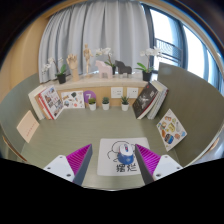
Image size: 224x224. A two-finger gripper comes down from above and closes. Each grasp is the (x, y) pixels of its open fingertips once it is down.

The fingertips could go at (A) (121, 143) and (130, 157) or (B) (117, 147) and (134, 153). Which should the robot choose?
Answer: B

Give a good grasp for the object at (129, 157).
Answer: [[115, 155], [134, 154]]

